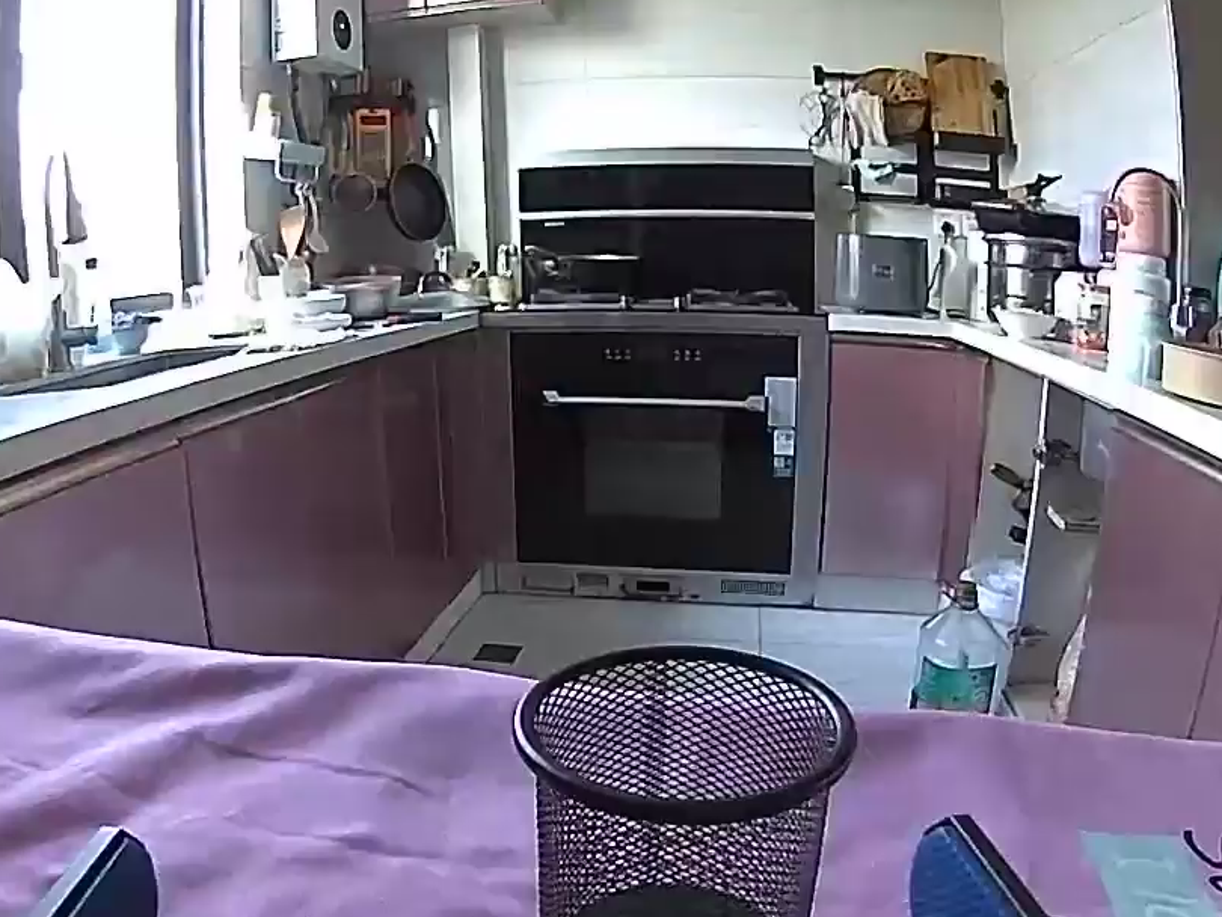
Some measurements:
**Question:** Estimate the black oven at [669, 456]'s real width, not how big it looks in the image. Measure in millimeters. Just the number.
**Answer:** 809

